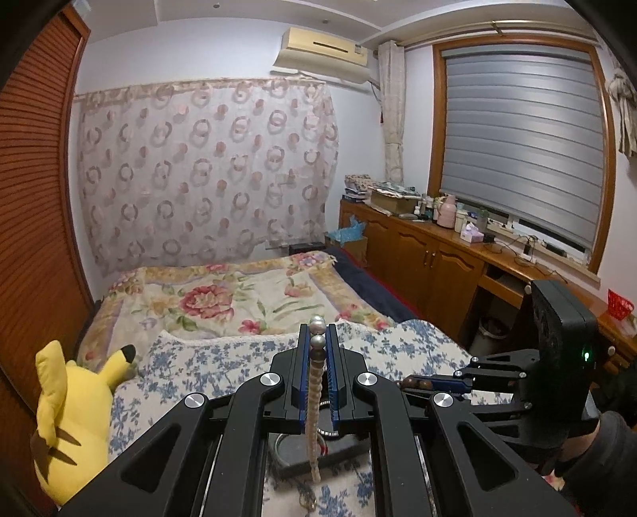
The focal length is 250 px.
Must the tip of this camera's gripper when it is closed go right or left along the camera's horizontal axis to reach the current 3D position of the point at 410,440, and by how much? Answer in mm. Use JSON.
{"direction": "right", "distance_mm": 25}

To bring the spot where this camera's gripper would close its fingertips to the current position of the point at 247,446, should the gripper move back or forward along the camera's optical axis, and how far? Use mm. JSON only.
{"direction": "back", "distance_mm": 81}

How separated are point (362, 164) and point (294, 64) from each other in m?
1.210

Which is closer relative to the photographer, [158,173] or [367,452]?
[367,452]

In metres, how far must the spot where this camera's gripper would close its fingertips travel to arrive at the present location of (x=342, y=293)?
1.078

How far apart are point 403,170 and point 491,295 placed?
137.5 cm

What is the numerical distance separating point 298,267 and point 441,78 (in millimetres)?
1985

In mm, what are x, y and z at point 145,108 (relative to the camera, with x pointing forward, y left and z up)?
(1211, 1320, 1247)

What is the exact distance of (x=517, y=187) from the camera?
1201mm

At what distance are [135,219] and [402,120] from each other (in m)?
2.459

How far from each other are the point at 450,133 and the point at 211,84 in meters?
1.975

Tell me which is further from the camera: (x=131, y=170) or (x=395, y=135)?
(x=395, y=135)

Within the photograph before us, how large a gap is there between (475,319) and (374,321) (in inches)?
36.30

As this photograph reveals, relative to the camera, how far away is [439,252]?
4.732 ft

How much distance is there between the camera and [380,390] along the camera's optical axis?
7.2 centimetres

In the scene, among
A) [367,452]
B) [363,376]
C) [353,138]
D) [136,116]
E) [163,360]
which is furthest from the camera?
[353,138]

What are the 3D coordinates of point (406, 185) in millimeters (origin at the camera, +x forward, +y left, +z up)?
(2070, -821, 790)

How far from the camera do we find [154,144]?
1382mm

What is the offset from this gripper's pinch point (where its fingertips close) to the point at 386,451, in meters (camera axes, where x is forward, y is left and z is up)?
(-0.083, -0.018, -0.011)

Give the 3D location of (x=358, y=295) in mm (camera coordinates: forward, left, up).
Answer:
(1195, -202, -121)

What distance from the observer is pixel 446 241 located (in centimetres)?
138.0

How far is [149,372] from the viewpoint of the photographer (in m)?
0.531

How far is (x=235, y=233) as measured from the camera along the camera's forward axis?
6.596 ft

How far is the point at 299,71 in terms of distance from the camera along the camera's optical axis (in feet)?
5.337

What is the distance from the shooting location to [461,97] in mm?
1360

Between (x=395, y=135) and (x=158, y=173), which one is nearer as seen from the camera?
(x=158, y=173)

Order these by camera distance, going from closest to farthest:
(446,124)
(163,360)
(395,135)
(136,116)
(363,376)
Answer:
1. (363,376)
2. (163,360)
3. (136,116)
4. (446,124)
5. (395,135)
